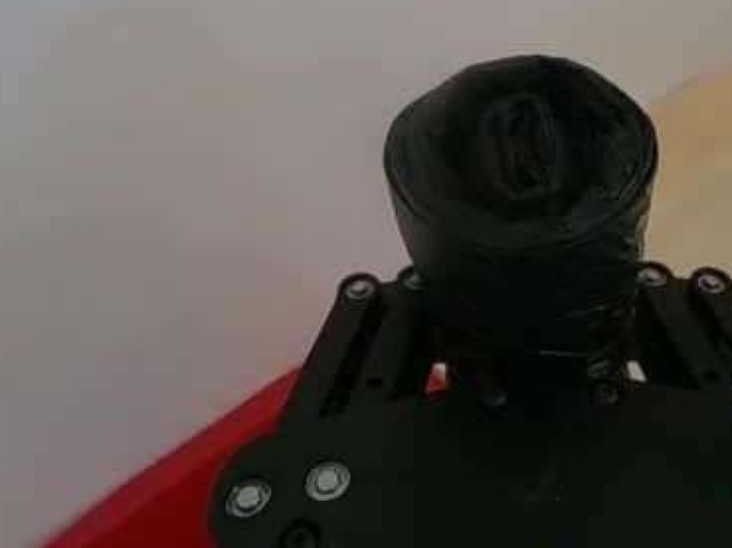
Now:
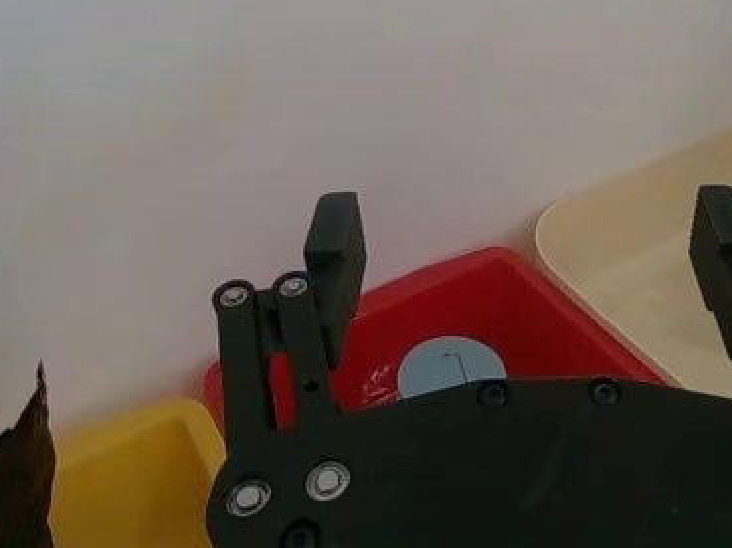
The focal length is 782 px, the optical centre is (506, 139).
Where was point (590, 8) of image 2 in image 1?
[417, 43]
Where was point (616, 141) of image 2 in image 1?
hidden
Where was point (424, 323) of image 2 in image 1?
hidden
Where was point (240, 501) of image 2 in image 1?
on the gripper
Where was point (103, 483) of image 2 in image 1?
out of view
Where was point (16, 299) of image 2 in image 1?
out of view
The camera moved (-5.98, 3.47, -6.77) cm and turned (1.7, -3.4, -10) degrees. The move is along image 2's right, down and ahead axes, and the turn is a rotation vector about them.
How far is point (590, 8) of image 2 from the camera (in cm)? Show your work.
Match in image 1: (417, 43)
Lens distortion: small
Corrected for the turn = (417, 43) rotated by (-1.7, 3.4, 10) degrees = (480, 57)
Parallax in x = 480 - 590 = -110 px
Pixels from centre = 480 - 506 = -26 px
Depth = (focal length × move right - pixels from centre × move ahead) / parallax = (782 × (-5.98) - (-26) × (-6.77)) / (-110) = (-4676.36 - 176.02) / (-110) = -4852.38 / (-110) = 44.1 cm
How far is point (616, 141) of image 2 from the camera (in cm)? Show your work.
Match in image 1: hidden, so can't triangulate
Depth ≈ 51.1 cm
